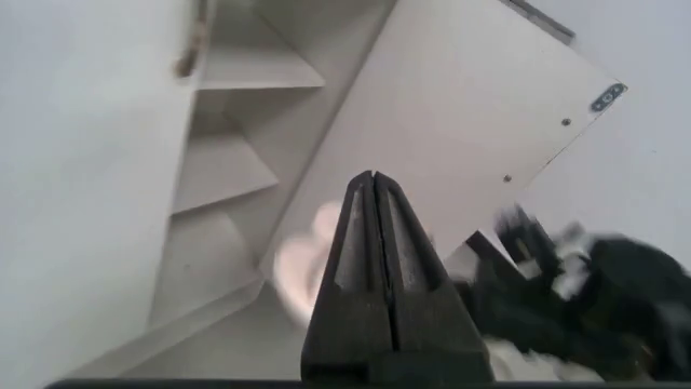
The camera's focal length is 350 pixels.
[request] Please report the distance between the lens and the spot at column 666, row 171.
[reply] Relative to the camera, the spot at column 666, row 171 sits at a depth of 864 mm.
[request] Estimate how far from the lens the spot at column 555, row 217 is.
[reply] The camera sees the spot at column 555, row 217 at a depth of 1034 mm.
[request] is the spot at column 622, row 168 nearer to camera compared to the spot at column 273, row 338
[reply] No.
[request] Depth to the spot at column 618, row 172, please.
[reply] The camera depth at the spot at column 618, row 172 is 920 mm.
